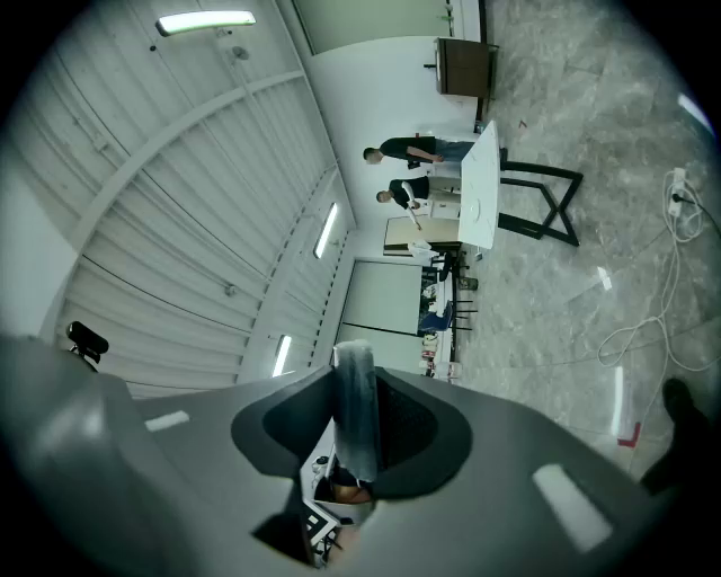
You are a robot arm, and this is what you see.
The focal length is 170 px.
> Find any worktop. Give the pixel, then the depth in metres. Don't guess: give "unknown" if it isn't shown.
[482, 186], 0.84 meters
